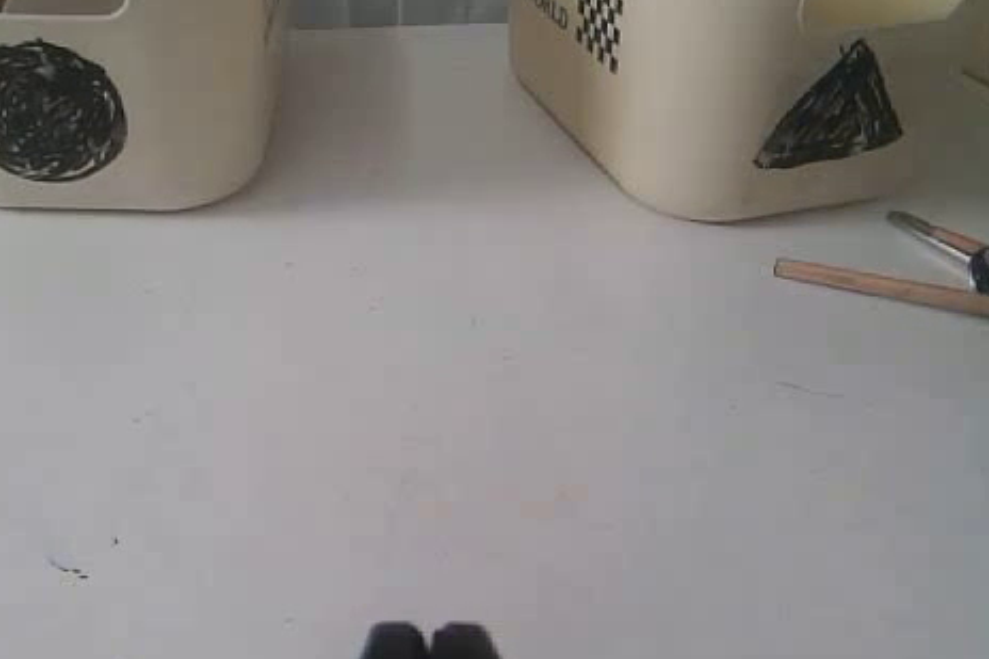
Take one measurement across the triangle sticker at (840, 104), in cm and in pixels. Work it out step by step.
True size ≈ 5.2 cm
Opposite edges: (772, 130), (886, 87)
Size in the image = √((886 - 772)² + (130 - 87)²) = 122 px
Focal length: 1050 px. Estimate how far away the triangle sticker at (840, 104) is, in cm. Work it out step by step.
Depth = focal length · true size / size in the image = 1050 · 5.2 / 122 = 44.8 cm
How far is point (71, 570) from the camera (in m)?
0.308
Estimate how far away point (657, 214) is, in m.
0.495
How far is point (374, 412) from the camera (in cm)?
37.4
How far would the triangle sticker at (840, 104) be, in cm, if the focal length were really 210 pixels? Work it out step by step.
Depth = focal length · true size / size in the image = 210 · 5.2 / 122 = 9.0 cm
